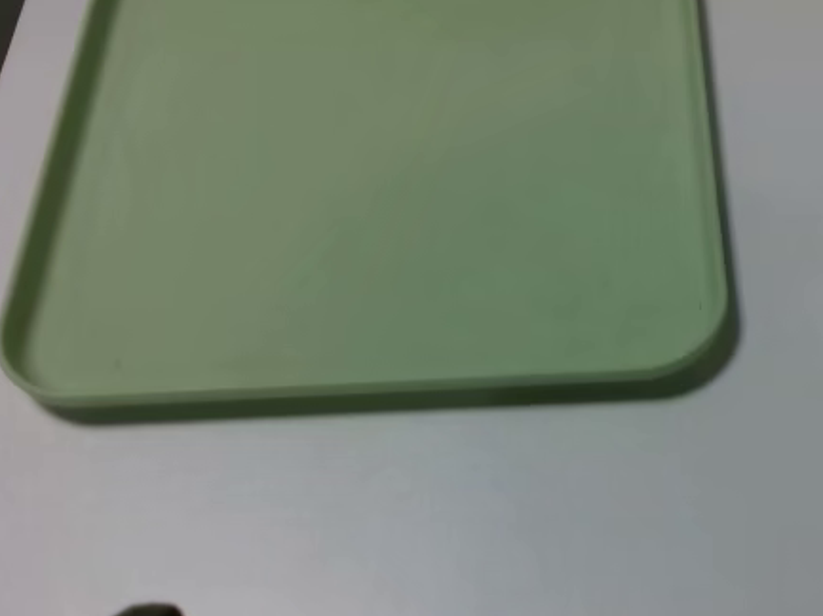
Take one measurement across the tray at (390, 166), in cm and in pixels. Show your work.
Actual size ≈ 27.6 cm
Edge pixels: (45, 171), (714, 160)
Size in pixels = √((714 - 45)² + (171 - 160)²) = 669 px
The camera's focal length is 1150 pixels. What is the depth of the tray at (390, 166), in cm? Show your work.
Distance = focal length × actual size / size in pixels = 1150 × 27.6 / 669 = 47.4 cm
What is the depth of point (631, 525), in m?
0.387
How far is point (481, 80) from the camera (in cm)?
49.9
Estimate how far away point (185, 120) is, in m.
0.498
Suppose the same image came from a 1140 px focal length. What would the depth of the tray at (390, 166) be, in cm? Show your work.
Distance = focal length × actual size / size in pixels = 1140 × 27.6 / 669 = 47.0 cm
